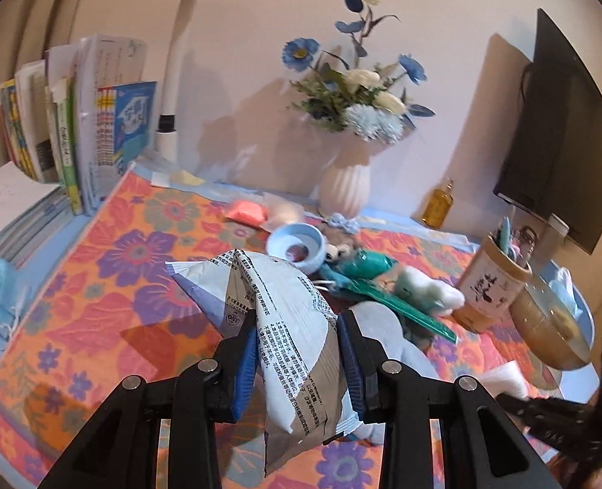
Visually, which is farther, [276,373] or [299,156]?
[299,156]

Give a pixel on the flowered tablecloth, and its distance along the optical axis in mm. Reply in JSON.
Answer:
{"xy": [103, 301], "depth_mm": 215}

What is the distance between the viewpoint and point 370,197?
0.58m

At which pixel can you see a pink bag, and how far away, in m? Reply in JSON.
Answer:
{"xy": [246, 213], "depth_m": 0.384}

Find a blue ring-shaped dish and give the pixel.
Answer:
(297, 246)

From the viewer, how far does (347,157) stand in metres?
0.43

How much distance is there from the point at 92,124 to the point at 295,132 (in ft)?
1.26

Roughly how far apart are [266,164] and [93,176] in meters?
0.35

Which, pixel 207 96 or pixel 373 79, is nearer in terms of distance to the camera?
pixel 373 79

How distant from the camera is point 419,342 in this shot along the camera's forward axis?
0.26 m

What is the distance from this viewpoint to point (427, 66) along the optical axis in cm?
40.3

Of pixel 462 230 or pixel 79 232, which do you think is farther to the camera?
pixel 462 230

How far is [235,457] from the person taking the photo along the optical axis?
0.14 metres

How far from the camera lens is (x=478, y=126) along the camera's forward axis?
47.4 cm

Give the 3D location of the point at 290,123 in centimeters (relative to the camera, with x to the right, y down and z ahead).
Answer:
(-2.1, -24.2, 48.0)

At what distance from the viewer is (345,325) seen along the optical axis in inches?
4.17

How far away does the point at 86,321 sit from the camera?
0.613 feet

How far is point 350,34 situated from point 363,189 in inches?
12.34

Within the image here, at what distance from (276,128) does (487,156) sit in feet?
1.74

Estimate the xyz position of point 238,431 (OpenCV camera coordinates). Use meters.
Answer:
(-0.048, 0.144, 0.158)

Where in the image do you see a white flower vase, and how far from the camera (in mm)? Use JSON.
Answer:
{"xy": [345, 179], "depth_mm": 432}
